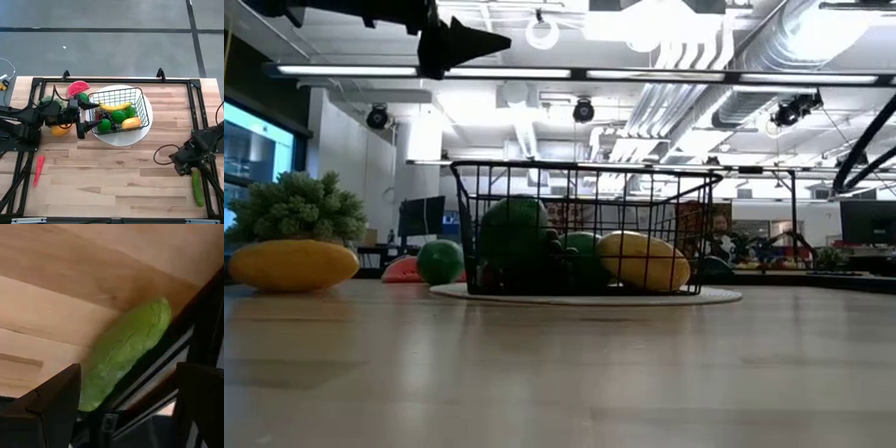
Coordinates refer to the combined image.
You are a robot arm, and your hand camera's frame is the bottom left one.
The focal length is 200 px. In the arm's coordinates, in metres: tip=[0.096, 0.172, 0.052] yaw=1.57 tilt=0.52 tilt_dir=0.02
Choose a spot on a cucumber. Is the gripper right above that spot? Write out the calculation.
Cucumber: pixel (122, 351)
Going straight down, the gripper lands at: (124, 299)
Offset right in the image ≈ -0.002 m
Offset up in the image ≈ -0.028 m
Image right, in the arm's axes = (cos(yaw), sin(yaw)) = (cos(1.57), sin(1.57)) = (0.001, 1.000)
Image up, in the arm's axes = (-sin(yaw), cos(yaw)) = (-1.000, 0.001)
Move = offset right × image right + offset up × image up = -0.002 × (0.001, 1.000) + (-0.028) × (-1.000, 0.001) = (0.028, -0.002) m
Target = tip + move = (0.096, 0.172) + (0.028, -0.002) = (0.124, 0.170) m
Distance to move = √(0.028² + (-0.002)²) = 0.028 m
Lined up (within 0.02 m)? 0.028 ≥ 0.02, so no
